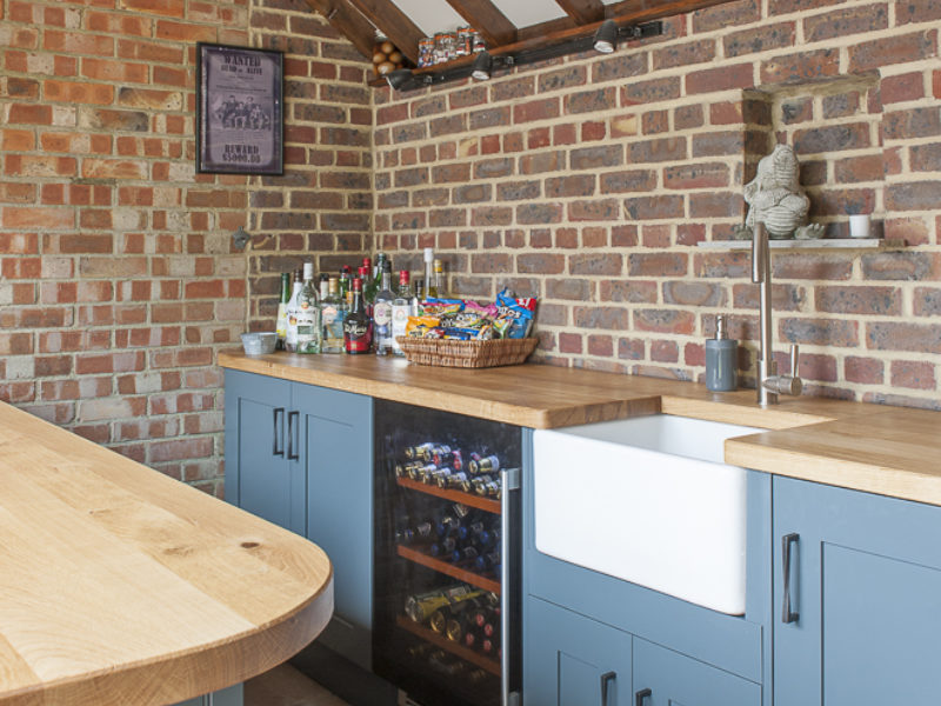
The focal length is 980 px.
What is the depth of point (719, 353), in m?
2.396
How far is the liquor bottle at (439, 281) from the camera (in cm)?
345.3
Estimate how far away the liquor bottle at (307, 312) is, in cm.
341.2
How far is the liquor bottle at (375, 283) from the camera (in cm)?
359.6
